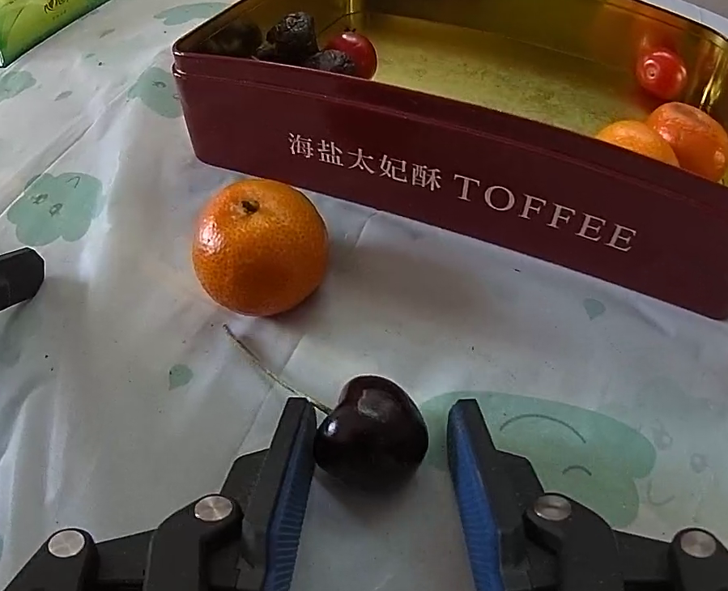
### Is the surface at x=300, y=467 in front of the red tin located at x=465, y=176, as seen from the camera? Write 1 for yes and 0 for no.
1

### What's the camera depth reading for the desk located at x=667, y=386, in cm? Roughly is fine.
13 cm

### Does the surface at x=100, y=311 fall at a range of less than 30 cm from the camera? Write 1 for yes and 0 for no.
1

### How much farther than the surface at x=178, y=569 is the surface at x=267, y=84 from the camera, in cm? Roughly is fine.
9 cm

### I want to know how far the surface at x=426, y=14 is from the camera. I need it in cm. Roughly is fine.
28 cm

